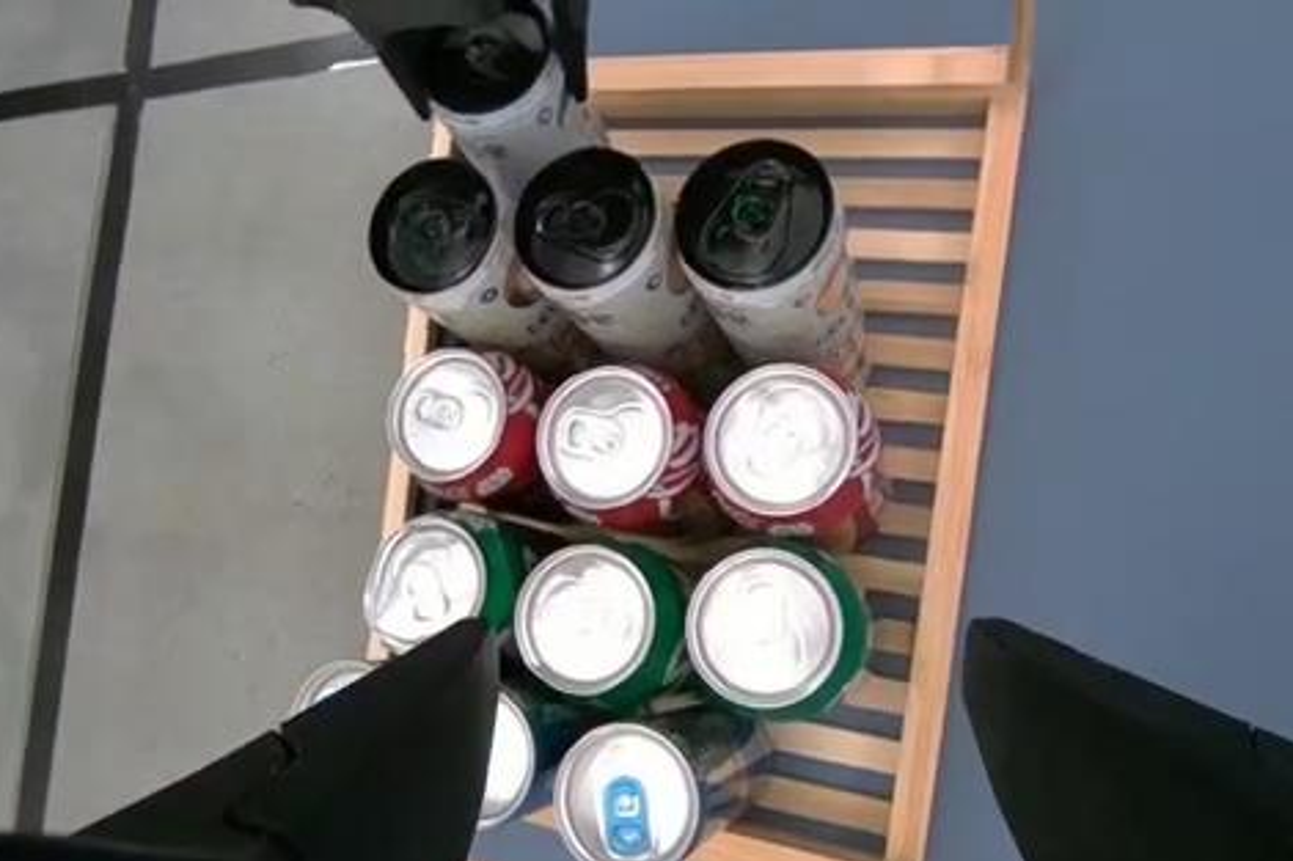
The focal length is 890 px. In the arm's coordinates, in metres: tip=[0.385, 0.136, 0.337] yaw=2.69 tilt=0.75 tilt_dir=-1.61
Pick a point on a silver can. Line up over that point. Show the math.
Silver can: at (656, 774)
Where the gripper would land: (925, 764)
Gap right in the picture ~ -0.076 m
Gap up in the picture ~ -0.007 m
Picture right, in the arm's axes = (cos(yaw), sin(yaw)) = (cos(2.69), sin(2.69)) = (-0.900, 0.436)
Picture up, in the arm's axes = (-sin(yaw), cos(yaw)) = (-0.436, -0.900)
Move = gap right * picture right + gap up * picture up = -0.076 * (-0.900, 0.436) + (-0.007) * (-0.436, -0.900) = (0.071, -0.027) m
Goal = tip + move = (0.385, 0.136) + (0.071, -0.027) = (0.456, 0.109) m
Length of the move = sqrt(0.071**2 + (-0.027)**2) = 0.076 m
Already lined up (within 0.02 m)? 0.076 >= 0.02, so no
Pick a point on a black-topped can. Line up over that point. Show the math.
Black-topped can: at (436, 235)
Where the gripper would land: (925, 764)
Gap right in the picture ~ -0.146 m
Gap up in the picture ~ 0.188 m
Picture right, in the arm's axes = (cos(yaw), sin(yaw)) = (cos(2.69), sin(2.69)) = (-0.900, 0.436)
Picture up, in the arm's axes = (-sin(yaw), cos(yaw)) = (-0.436, -0.900)
Move = gap right * picture right + gap up * picture up = -0.146 * (-0.900, 0.436) + 0.188 * (-0.436, -0.900) = (0.049, -0.233) m
Goal = tip + move = (0.385, 0.136) + (0.049, -0.233) = (0.434, -0.097) m
Length of the move = sqrt(0.049**2 + (-0.233)**2) = 0.238 m
Already lined up (within 0.02 m)? 0.238 >= 0.02, so no
